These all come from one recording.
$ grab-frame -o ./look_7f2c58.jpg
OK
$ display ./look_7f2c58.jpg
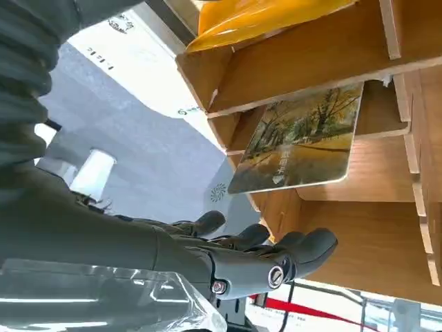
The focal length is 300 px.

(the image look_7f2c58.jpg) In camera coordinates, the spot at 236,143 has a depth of eighteen centimetres.
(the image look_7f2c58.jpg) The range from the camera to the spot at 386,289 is seventeen centimetres.
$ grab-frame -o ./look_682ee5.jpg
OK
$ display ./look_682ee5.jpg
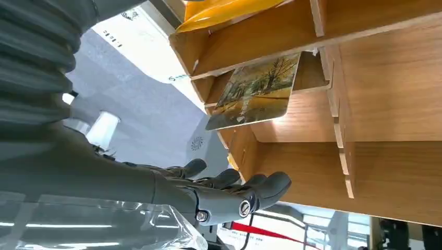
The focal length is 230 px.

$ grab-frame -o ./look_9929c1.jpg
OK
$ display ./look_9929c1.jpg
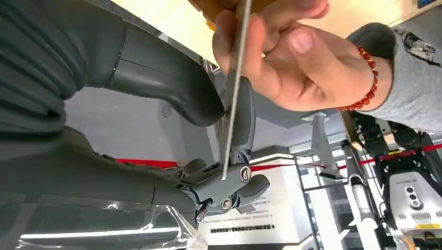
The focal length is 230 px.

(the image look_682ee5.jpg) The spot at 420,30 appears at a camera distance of thirteen centimetres.
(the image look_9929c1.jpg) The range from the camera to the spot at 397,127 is one hundred fifty centimetres.
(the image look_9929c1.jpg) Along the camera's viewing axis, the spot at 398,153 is one hundred fifty-five centimetres out.
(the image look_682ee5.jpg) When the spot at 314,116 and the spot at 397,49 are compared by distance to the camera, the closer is the spot at 397,49.
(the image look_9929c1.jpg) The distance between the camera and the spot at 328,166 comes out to three hundred twenty-one centimetres.
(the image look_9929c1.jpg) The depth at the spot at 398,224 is one hundred thirty-nine centimetres.
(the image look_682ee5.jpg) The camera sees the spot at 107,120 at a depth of two hundred seventy-eight centimetres.
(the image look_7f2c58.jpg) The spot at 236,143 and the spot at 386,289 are thirteen centimetres apart.
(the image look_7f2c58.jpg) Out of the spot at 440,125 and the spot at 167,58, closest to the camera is the spot at 440,125.
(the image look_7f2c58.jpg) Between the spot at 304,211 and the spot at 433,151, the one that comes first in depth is the spot at 433,151.
